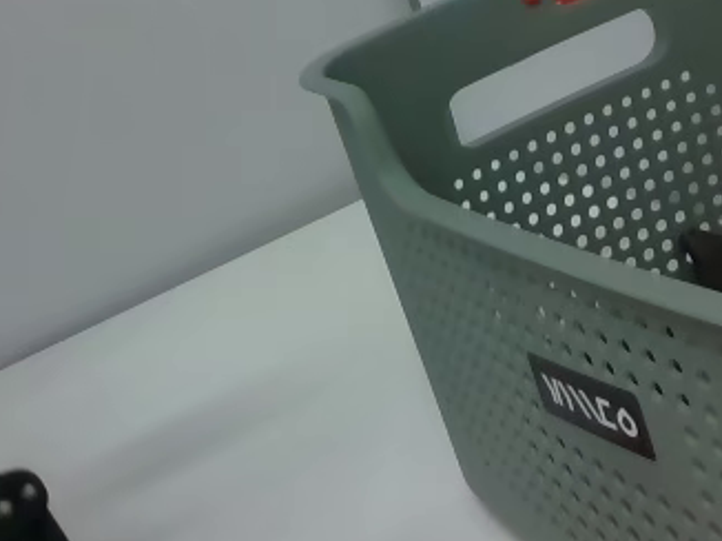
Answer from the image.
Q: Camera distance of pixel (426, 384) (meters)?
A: 0.679 m
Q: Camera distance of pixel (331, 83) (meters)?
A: 0.492 m
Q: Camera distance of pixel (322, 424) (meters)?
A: 0.673 m
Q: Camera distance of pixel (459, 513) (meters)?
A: 0.571 m
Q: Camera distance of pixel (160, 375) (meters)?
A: 0.785 m
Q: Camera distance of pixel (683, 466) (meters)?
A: 0.384 m
